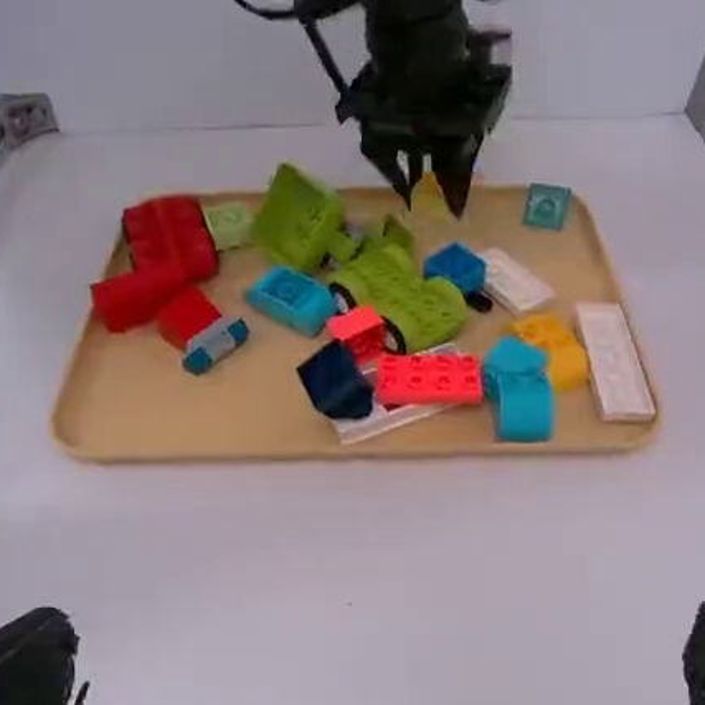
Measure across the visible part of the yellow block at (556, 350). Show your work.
Physical size ≈ 5.8 cm
Edges: (530, 316), (582, 384)
Apparent size = √((582 − 530)² + (384 − 316)²) = 86 px
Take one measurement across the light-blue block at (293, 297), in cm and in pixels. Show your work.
Physical size ≈ 3.6 cm
Edges: (281, 322), (304, 276)
Apparent size = √((304 − 281)² + (322 − 276)²) = 51 px
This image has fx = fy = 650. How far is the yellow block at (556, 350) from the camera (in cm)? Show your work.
Depth = focal length × physical size / apparent size = 650 × 5.8 / 86 = 43.8 cm
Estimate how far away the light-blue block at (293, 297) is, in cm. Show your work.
Depth = focal length × physical size / apparent size = 650 × 3.6 / 51 = 45.9 cm
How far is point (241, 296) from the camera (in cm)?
47.8
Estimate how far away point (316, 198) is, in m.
0.461
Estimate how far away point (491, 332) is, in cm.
45.4
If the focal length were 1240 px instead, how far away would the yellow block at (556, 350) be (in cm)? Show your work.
Depth = focal length × physical size / apparent size = 1240 × 5.8 / 86 = 83.6 cm
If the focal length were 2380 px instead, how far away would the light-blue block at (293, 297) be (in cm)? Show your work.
Depth = focal length × physical size / apparent size = 2380 × 3.6 / 51 = 168.0 cm
